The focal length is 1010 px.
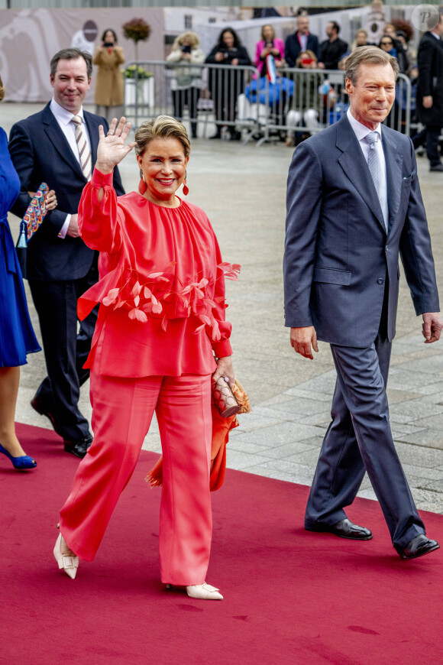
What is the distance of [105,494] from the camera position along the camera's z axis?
3672mm

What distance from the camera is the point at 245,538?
4.30 meters

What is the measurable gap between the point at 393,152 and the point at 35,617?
228 centimetres

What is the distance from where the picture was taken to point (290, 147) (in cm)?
2008

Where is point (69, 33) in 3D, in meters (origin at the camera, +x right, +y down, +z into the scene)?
(-4.41, -8.69, 29.39)

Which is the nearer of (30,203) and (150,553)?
(150,553)

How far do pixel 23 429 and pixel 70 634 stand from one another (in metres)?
2.65

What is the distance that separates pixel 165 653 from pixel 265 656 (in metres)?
0.31

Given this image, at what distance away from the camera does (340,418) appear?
4.26m

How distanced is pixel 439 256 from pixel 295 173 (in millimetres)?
6352

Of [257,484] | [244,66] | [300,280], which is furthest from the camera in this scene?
[244,66]

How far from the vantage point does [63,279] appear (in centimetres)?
521

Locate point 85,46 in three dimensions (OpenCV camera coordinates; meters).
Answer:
(-3.94, -8.28, 29.25)

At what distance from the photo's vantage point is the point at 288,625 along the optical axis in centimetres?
342

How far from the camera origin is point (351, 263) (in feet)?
13.3

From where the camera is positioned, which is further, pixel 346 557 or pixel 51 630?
pixel 346 557

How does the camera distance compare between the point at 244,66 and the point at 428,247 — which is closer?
the point at 428,247

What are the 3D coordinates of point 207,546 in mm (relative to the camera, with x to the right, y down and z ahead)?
(-52, 780, 3691)

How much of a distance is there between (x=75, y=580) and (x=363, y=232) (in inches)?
69.0

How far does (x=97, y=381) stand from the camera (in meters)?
3.67

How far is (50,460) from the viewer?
529cm

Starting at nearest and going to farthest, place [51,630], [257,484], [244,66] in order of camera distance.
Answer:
[51,630] → [257,484] → [244,66]

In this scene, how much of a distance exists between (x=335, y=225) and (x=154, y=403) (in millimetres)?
1058
